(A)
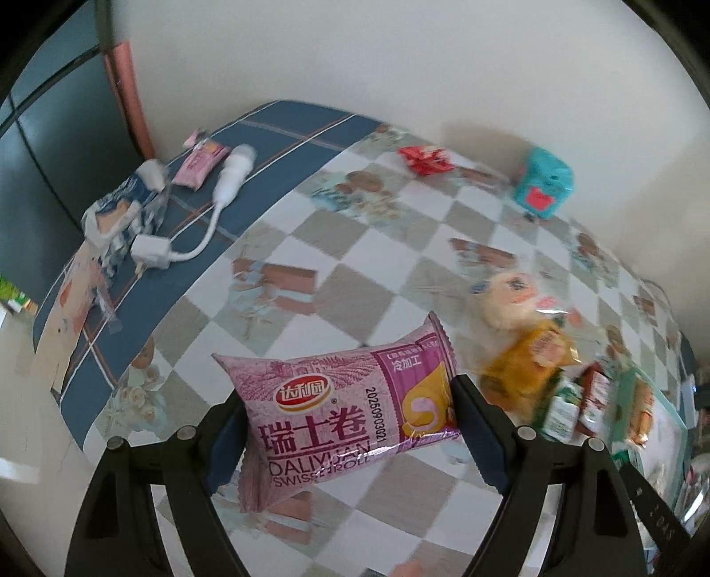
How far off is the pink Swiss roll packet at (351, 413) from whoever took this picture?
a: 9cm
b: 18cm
a
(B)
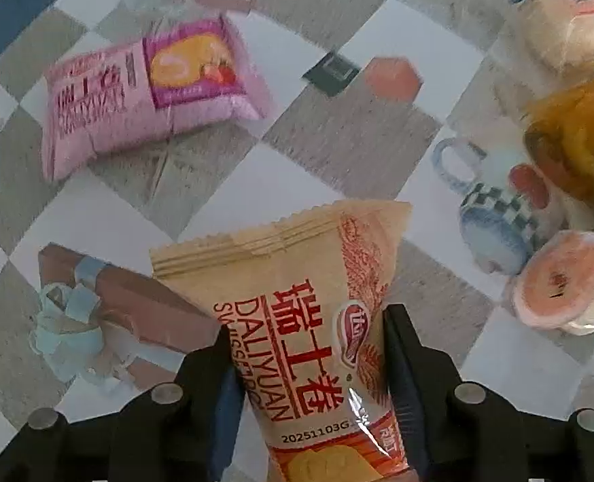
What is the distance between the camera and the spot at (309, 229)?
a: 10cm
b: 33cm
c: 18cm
a
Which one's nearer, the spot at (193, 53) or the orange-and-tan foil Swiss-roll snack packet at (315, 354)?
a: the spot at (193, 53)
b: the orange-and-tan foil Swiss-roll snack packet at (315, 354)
b
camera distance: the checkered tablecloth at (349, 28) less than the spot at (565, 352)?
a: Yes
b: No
b
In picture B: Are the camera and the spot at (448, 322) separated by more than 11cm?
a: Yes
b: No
a
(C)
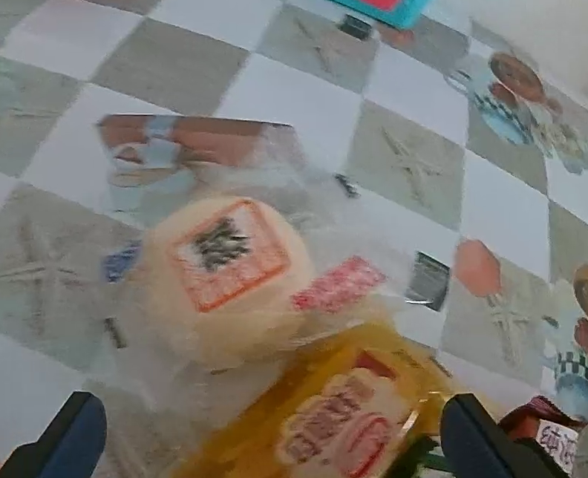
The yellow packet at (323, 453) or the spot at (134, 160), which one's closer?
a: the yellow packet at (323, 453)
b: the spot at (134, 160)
a
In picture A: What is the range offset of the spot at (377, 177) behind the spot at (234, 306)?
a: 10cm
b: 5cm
a
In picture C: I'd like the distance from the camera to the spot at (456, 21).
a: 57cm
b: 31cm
b
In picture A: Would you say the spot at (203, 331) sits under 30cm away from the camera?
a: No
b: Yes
b
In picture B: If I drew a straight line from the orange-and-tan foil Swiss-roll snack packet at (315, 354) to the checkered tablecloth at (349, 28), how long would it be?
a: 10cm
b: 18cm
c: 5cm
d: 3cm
b
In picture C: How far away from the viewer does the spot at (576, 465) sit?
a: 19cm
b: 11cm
a
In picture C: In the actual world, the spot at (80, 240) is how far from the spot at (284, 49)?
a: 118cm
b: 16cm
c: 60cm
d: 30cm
b
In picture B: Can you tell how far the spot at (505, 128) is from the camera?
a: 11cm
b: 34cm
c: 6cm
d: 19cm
d
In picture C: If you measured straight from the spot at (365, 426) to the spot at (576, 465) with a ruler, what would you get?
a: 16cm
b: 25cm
a
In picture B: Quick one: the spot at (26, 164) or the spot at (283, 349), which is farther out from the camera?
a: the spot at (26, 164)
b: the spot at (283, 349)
a
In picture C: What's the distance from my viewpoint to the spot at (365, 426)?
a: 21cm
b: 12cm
b
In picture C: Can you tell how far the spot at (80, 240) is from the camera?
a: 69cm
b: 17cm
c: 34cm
b
